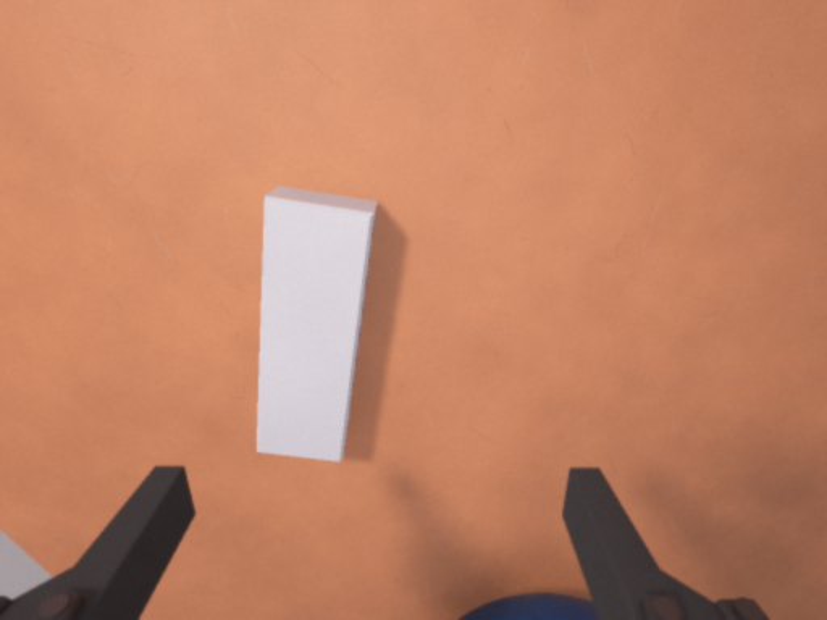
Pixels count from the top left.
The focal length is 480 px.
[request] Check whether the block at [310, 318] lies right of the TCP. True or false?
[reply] False
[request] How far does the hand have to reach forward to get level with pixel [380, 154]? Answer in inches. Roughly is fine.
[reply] 4 in
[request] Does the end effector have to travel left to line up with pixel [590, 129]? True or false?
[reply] False
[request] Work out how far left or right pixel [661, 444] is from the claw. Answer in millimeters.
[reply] Right: 141 mm
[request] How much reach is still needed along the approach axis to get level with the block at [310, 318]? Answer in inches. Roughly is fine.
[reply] 3 in
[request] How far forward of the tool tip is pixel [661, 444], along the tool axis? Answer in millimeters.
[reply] 106 mm
